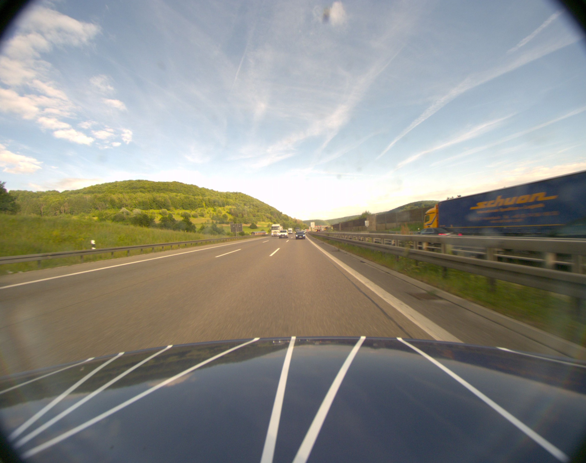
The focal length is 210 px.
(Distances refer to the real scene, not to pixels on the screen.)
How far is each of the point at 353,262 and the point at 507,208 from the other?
12.9 meters

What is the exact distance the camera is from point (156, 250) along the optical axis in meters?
19.9

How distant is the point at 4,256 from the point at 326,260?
17711 millimetres

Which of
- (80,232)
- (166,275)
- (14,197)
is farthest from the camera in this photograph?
(14,197)

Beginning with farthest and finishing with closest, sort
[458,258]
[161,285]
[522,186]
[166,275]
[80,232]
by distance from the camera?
[80,232]
[522,186]
[166,275]
[161,285]
[458,258]

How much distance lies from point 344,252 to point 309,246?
8058 millimetres

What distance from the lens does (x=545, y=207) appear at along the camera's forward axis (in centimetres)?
1202

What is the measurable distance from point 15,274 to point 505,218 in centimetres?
2804

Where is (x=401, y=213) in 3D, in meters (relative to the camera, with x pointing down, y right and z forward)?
(-5.30, 27.97, 53.77)

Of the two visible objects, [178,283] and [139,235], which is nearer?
[178,283]

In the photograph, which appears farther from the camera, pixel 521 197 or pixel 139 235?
pixel 139 235

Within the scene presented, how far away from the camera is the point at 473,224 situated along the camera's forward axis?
55.6ft

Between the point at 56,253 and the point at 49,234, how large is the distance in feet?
14.2

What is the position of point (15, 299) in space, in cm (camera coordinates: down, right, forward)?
(179, -753, 557)

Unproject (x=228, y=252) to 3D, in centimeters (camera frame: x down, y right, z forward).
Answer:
(156, -548, 1720)

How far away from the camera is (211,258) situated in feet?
43.8

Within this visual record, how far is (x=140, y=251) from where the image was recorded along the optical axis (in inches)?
726

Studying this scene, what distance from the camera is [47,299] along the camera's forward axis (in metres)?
5.49

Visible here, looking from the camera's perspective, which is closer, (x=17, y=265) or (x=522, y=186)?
(x=17, y=265)

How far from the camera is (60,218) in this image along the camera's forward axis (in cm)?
2139

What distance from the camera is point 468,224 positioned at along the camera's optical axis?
17.6m

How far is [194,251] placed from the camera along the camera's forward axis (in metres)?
18.8

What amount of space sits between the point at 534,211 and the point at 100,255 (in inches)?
1101
